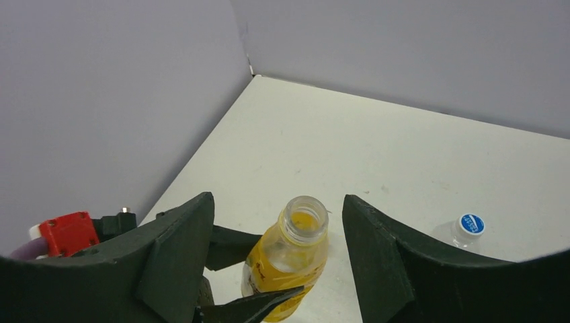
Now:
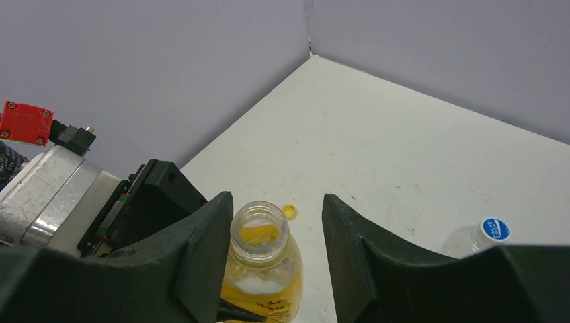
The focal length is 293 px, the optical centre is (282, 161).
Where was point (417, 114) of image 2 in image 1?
[366, 118]
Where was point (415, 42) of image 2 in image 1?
[352, 53]
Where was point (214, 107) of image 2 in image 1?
[167, 147]
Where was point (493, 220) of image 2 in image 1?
[468, 216]
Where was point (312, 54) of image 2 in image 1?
[254, 75]
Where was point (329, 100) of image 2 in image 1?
[281, 118]
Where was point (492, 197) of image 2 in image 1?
[448, 183]
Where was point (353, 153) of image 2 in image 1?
[317, 167]
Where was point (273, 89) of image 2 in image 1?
[223, 116]
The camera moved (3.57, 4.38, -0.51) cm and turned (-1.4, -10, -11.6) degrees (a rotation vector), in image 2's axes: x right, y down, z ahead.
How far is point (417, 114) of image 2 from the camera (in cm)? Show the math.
Match in image 1: (366, 118)
Lens distortion: small
With the camera's turn undone = (366, 118) rotated by (1.4, 10, 11.6) degrees = (433, 132)
Shift in y = 132 - 114 = 18 px
Pixels from centre = 132 - 161 = -29 px
Depth = (focal length * move down - pixels from centre * move ahead) / shift = (293 * 4.38 - (-29) * (-0.51)) / 18 = (1283.34 - 14.79) / 18 = 1268.55 / 18 = 70.5 cm
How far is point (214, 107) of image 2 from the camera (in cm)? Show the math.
Match in image 1: (167, 147)
Lens distortion: small
With the camera's turn undone = (167, 147) rotated by (1.4, 10, 11.6) degrees = (228, 124)
Shift in y = 124 - 107 = 17 px
Pixels from centre = 124 - 161 = -37 px
Depth = (focal length * move down - pixels from centre * move ahead) / shift = (293 * 4.38 - (-37) * (-0.51)) / 17 = (1283.34 - 18.87) / 17 = 1264.47 / 17 = 74.4 cm
